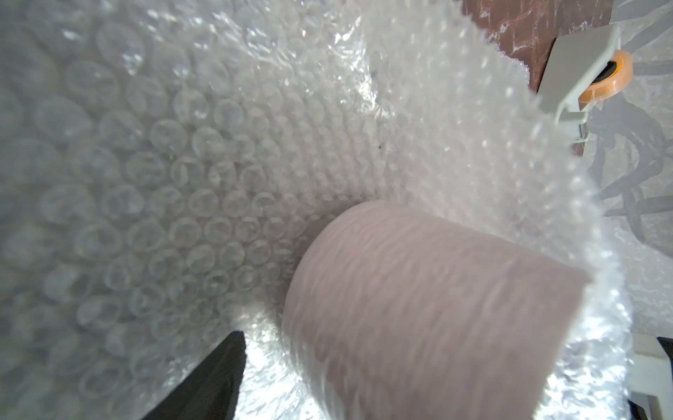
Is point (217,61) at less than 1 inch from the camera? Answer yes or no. no
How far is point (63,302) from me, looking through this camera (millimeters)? 70 millimeters
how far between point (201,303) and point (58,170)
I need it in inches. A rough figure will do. 2 inches
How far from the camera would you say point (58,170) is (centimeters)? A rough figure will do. 7 centimeters
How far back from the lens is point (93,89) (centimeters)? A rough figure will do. 7 centimeters
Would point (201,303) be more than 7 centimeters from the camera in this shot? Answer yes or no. yes
